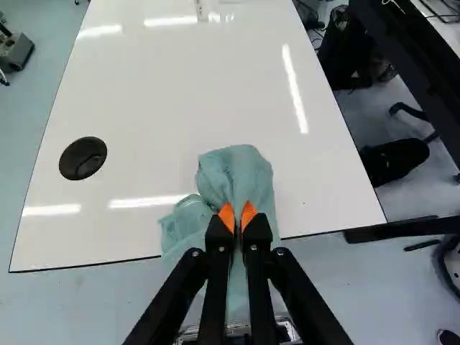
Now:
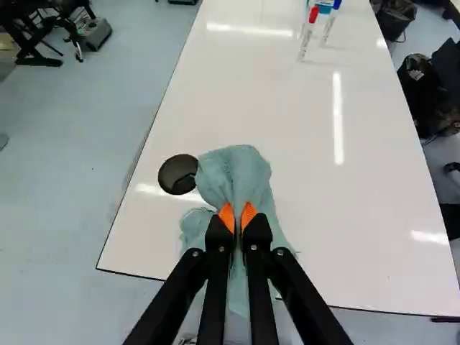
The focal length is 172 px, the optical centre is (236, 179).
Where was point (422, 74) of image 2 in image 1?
[346, 22]
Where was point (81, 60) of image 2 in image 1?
[7, 83]
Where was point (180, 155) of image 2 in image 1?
[81, 139]
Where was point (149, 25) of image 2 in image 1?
[72, 29]
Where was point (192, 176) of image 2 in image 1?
[97, 157]
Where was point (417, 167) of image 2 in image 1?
[324, 97]
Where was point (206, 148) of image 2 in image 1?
[109, 125]
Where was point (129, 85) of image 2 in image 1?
hidden
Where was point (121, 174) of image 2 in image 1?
hidden
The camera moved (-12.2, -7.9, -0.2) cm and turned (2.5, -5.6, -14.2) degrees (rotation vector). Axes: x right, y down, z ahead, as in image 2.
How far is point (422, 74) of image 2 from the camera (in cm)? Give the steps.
Same point in image 1: (346, 22)
Lens distortion: too large to triangulate
Depth: about 96.7 cm
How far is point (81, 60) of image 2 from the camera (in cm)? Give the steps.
Same point in image 1: (7, 83)
Lens distortion: too large to triangulate
Depth: about 167.7 cm
